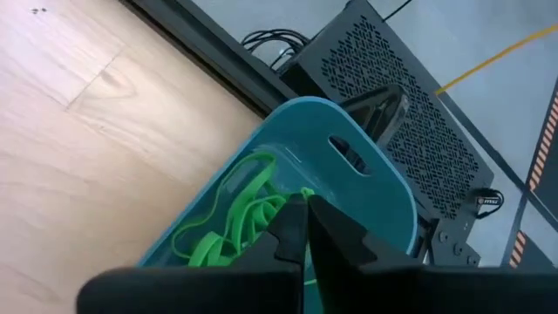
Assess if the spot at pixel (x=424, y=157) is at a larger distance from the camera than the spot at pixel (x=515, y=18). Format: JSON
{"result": false}
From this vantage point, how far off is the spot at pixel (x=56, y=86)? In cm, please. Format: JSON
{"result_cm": 13.9}
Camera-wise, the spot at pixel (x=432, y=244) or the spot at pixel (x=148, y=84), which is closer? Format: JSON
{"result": "spot at pixel (x=148, y=84)"}
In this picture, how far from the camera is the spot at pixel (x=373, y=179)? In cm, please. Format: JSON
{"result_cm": 16.3}
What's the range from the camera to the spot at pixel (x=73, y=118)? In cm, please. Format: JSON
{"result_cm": 14.1}
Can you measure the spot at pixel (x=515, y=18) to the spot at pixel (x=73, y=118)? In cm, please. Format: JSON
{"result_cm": 283.3}
